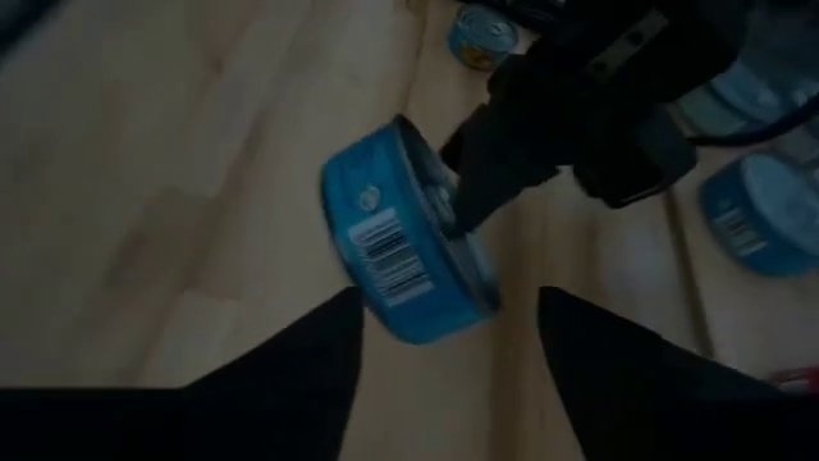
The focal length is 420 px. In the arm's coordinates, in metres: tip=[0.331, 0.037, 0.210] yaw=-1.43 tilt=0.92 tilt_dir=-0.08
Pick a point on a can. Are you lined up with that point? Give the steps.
Can: at (403, 237)
Going straight down, the gripper lands at: (414, 338)
Error right in the image ≈ -0.011 m
Error up in the image ≈ 0.025 m
Image right, in the arm's axes = (cos(yaw), sin(yaw)) = (cos(-1.43), sin(-1.43)) = (0.140, -0.990)
Image up, in the arm's axes = (-sin(yaw), cos(yaw)) = (0.990, 0.140)
Move = error right × image right + error up × image up = -0.011 × (0.140, -0.990) + 0.025 × (0.990, 0.140) = (0.023, 0.014) m
New position = tip + move = (0.331, 0.037) + (0.023, 0.014) = (0.354, 0.051) m
Distance to move = √(0.023² + 0.014²) = 0.027 m
Lined up (within 0.02 m)? 0.027 ≥ 0.02, so no
